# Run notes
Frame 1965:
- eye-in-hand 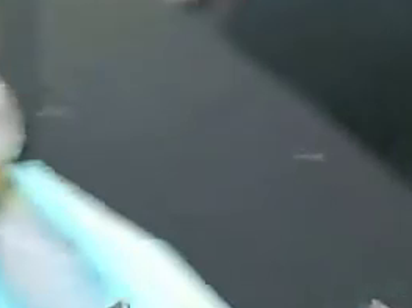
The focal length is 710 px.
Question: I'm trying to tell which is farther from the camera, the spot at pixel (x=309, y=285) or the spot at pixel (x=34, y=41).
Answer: The spot at pixel (x=34, y=41).

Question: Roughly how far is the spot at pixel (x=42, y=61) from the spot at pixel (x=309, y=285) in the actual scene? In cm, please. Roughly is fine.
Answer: 24 centimetres.

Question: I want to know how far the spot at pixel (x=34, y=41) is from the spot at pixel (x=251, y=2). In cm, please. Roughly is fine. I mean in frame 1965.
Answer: 38 centimetres.

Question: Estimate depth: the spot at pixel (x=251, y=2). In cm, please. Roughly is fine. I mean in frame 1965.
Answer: 83 centimetres.

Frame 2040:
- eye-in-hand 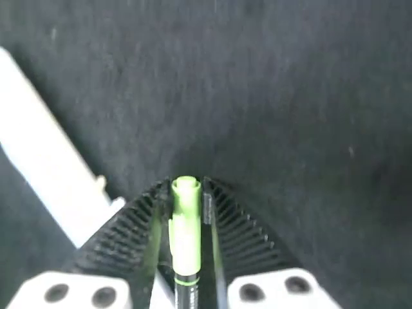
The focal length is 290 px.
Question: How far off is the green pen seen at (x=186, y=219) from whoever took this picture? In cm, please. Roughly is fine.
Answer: 12 centimetres.

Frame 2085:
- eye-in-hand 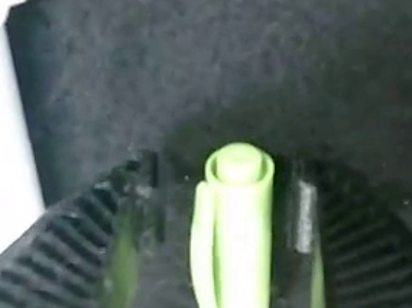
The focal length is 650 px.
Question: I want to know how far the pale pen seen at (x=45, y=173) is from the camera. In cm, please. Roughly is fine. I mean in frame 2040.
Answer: 12 centimetres.

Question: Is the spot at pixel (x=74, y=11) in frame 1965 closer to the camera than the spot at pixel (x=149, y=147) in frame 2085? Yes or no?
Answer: No.

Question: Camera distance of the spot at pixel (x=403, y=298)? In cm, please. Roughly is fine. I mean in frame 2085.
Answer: 9 centimetres.

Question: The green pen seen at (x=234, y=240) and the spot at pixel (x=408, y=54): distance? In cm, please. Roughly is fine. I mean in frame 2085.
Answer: 5 centimetres.

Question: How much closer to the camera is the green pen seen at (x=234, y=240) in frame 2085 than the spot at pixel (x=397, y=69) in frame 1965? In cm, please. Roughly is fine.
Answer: 61 centimetres.

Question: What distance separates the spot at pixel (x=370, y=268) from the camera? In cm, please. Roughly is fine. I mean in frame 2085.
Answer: 10 centimetres.

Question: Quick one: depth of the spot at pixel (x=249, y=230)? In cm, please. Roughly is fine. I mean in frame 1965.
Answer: 43 centimetres.

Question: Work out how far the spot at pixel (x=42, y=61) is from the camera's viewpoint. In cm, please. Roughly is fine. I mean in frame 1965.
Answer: 50 centimetres.

